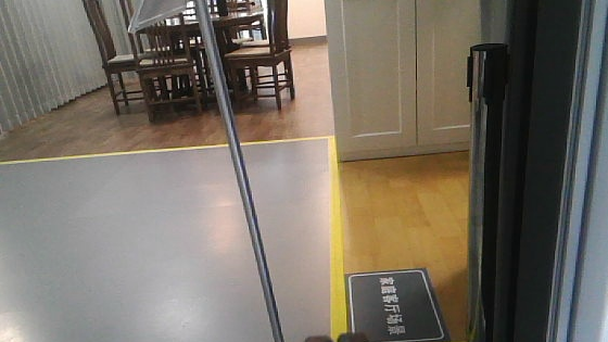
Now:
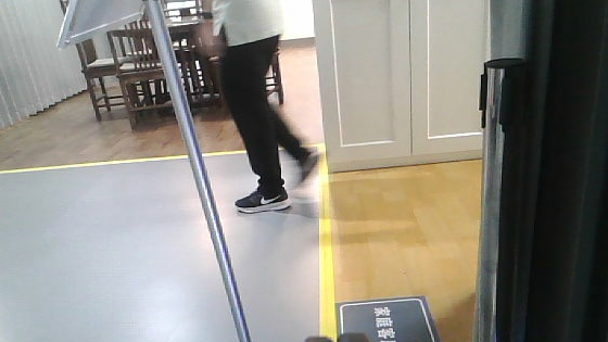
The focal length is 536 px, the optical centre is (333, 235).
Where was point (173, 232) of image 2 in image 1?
[193, 214]
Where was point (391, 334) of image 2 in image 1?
[394, 300]
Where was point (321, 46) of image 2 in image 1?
[332, 43]
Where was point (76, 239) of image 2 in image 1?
[104, 220]
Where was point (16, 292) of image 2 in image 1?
[52, 265]
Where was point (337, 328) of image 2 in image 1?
[345, 295]
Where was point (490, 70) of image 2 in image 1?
[475, 52]
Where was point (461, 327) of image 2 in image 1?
[458, 294]
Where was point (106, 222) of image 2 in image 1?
[131, 205]
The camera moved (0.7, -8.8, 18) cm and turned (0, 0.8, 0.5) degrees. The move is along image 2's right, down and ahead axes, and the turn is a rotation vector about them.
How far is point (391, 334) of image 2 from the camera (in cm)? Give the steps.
In image 1: (394, 300)
Lens distortion: small
Without the rotation = (394, 300) rotated by (0, -0.8, -0.5) degrees = (387, 299)
Disparity in y = 299 - 334 = -35 px
Pixels from centre = 299 - 235 = 64 px
Depth = (focal length * move down - pixels from centre * move ahead) / disparity = (536 * (-8.8) - 64 * 18) / (-35) = (-4716.8 - 1152) / (-35) = -5868.8 / (-35) = 167.7 cm
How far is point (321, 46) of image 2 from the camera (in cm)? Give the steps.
In image 1: (332, 43)
Lens distortion: small
Without the rotation = (332, 43) rotated by (0, -0.8, -0.5) degrees = (323, 43)
Disparity in y = 43 - 46 = -3 px, too small to triangulate
Estimated depth ≈ 278.8 cm
